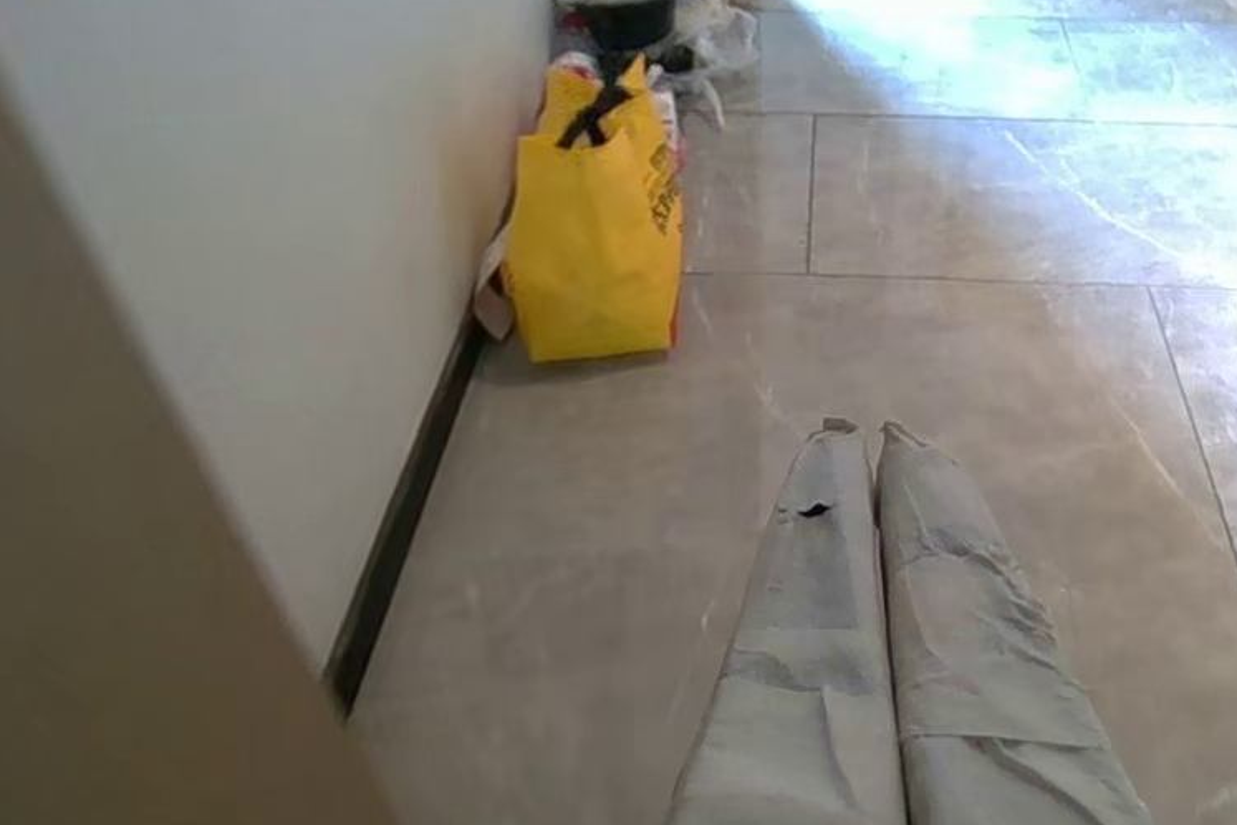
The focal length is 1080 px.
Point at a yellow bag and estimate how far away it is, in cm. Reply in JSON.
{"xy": [601, 206], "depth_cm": 104.2}
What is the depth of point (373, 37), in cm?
91.6
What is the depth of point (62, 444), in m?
0.305
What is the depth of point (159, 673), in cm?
35.4
